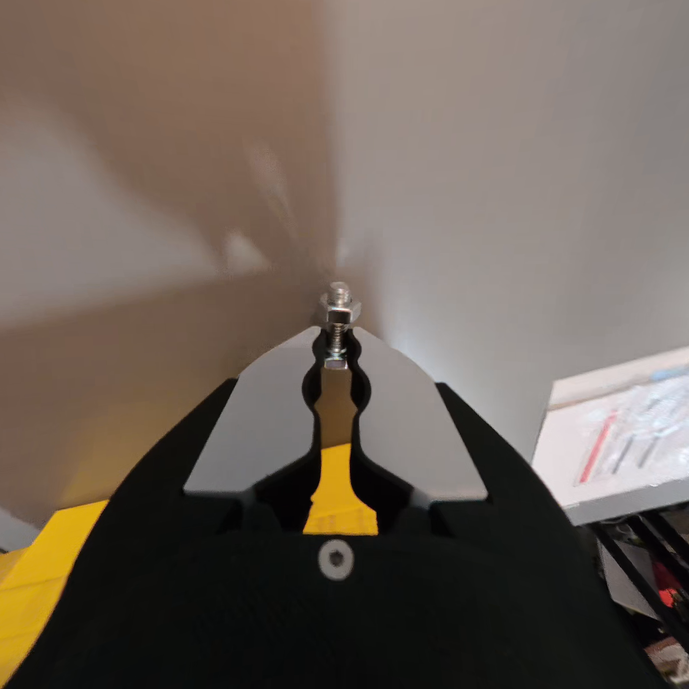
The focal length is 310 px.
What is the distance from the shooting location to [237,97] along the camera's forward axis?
107 mm

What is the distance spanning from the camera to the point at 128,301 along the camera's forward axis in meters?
0.14

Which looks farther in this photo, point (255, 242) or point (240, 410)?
point (255, 242)

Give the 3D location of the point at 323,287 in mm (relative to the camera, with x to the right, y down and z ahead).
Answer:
(-11, -28, 154)

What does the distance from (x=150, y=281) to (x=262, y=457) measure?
4.41 inches

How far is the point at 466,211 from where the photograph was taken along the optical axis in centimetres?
14.3

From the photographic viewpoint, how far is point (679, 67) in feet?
0.40

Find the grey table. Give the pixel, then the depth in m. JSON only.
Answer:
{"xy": [486, 181], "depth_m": 0.136}

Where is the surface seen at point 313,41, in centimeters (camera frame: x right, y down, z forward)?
(-1.0, -9.9, 10.2)

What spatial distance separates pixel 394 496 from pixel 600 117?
168 millimetres

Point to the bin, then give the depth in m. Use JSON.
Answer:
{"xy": [21, 575], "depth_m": 0.180}

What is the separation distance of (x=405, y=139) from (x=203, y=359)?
0.14m

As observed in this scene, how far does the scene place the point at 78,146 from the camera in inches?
4.25

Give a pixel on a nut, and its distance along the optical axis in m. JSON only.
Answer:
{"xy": [338, 311], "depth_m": 0.128}

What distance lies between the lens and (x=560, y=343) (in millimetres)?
201

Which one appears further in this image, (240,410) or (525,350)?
(525,350)

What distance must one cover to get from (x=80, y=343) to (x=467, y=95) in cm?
20.5

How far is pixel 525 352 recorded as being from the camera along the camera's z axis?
0.660 ft

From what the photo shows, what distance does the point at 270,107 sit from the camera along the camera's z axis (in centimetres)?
11.0

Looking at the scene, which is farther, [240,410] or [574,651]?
[240,410]
